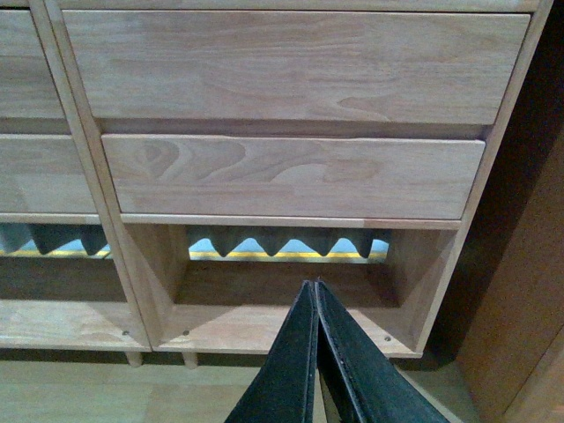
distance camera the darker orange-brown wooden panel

About 60 cm

